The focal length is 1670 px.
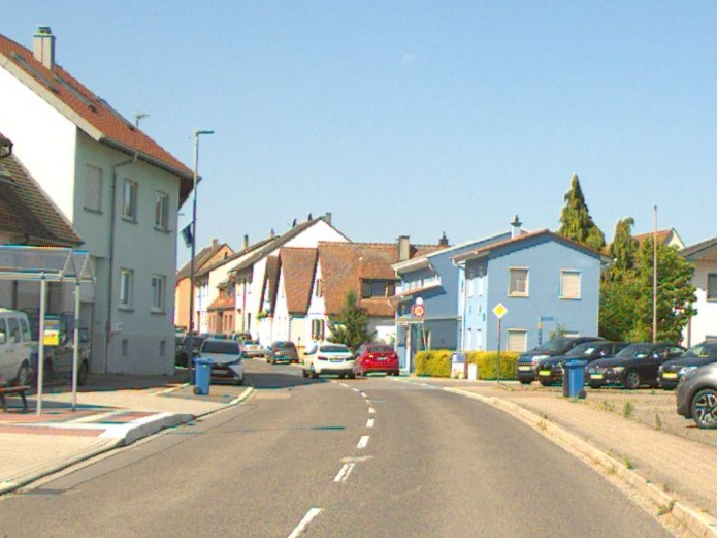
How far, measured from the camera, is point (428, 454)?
22438 millimetres

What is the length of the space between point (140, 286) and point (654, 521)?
46.2 metres

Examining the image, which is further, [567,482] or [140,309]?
[140,309]

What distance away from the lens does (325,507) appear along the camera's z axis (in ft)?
50.0

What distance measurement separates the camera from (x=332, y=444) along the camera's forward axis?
2486 cm

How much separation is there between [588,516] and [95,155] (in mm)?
40645

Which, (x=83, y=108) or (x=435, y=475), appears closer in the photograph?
(x=435, y=475)

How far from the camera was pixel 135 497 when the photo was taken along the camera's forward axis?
54.0ft

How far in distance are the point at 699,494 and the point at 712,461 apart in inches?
159

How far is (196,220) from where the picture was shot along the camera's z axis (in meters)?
60.3

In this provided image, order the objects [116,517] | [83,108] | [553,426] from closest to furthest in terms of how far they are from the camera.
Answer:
[116,517] → [553,426] → [83,108]

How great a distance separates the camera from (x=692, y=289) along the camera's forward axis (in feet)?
210

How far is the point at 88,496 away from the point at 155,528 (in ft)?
10.6

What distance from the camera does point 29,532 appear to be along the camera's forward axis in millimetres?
13459

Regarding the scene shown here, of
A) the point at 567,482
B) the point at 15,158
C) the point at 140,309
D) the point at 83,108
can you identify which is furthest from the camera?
the point at 140,309

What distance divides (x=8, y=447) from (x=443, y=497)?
7946mm

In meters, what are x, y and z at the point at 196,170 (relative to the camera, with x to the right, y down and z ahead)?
(-5.67, -3.29, 60.25)

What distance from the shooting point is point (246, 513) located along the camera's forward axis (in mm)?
14794

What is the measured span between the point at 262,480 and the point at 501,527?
5.07 meters

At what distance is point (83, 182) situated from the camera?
52.3 meters

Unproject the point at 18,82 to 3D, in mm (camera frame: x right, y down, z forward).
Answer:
(-10116, -5293, 51625)

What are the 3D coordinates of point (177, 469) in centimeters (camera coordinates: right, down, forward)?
(-210, 225, 1988)

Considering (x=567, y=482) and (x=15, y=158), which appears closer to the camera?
(x=567, y=482)
